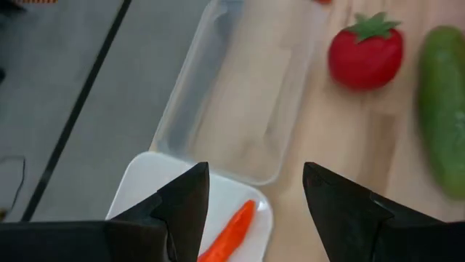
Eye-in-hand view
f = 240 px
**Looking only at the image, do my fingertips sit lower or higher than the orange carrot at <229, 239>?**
higher

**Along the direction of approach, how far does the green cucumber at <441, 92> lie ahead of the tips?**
about 10.8cm

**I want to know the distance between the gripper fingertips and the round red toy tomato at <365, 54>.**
about 17.0cm

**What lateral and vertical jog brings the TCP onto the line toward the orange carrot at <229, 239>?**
left: 1.5cm, down: 12.6cm

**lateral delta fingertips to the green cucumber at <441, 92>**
right: 17.0cm

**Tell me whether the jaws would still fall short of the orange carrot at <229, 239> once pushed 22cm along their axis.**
no

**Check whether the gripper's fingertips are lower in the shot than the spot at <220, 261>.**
no

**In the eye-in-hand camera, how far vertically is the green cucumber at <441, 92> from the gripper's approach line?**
up: 2.0cm

